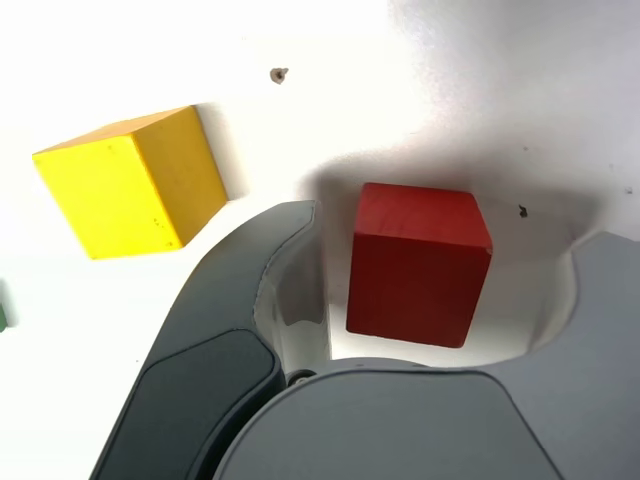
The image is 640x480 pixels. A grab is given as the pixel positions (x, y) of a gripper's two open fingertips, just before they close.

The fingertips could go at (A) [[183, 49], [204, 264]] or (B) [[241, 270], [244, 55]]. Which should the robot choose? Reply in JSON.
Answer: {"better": "A", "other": "slips"}

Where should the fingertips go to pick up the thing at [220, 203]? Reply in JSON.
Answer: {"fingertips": [[108, 58], [198, 260]]}

